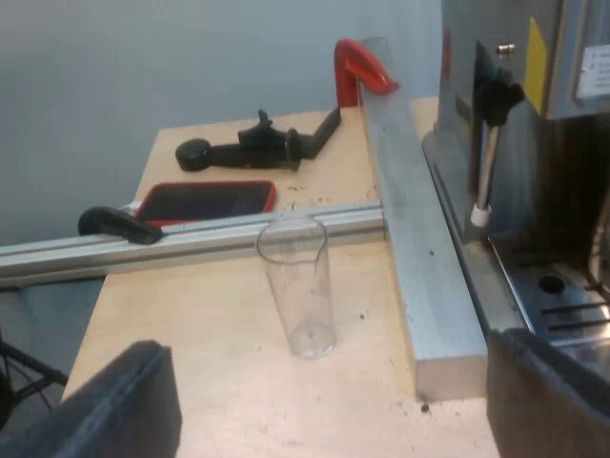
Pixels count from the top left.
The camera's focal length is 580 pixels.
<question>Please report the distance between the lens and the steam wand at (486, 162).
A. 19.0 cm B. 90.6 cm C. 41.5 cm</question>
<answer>C</answer>
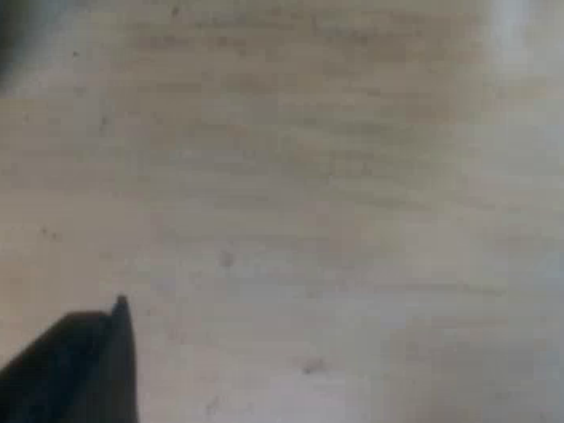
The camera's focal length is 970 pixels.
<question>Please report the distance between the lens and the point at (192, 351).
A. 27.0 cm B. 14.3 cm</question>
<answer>A</answer>
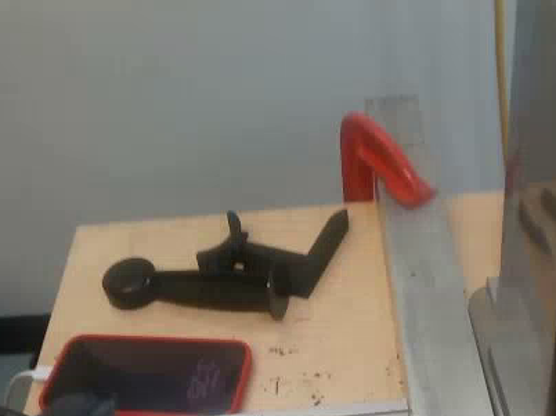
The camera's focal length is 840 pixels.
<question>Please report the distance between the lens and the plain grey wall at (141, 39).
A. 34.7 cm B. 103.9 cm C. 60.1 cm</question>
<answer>B</answer>
